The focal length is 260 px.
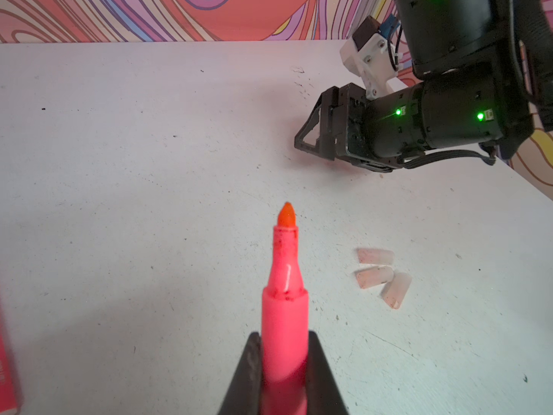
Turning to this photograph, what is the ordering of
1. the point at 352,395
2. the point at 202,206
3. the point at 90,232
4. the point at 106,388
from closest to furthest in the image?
the point at 106,388, the point at 352,395, the point at 90,232, the point at 202,206

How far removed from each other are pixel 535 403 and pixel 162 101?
0.505m

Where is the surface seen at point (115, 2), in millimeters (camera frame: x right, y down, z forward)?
(-253, -300, 397)

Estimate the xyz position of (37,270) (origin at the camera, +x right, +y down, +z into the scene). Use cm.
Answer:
(-18.1, 4.5, 19.6)

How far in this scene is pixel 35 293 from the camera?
0.613 ft

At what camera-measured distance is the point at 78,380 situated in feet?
0.544

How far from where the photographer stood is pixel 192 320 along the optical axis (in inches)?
7.96

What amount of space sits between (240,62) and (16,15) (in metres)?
0.311

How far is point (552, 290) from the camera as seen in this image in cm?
31.7

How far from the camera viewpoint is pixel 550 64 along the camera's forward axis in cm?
15.6

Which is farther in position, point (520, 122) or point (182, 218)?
point (182, 218)

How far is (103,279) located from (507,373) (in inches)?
14.47

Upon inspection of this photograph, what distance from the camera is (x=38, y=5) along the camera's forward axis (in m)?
0.353

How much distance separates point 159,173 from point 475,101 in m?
0.290

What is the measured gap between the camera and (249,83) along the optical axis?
430 millimetres

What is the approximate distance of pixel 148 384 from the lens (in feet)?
0.569

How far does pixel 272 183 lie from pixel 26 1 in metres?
0.409

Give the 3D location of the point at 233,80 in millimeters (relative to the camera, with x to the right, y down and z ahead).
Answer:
(-71, -197, 422)

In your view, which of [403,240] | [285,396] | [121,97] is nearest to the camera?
[285,396]

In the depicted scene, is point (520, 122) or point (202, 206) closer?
point (520, 122)

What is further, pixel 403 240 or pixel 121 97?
pixel 121 97

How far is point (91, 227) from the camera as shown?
0.225 m

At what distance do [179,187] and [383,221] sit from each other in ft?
0.800
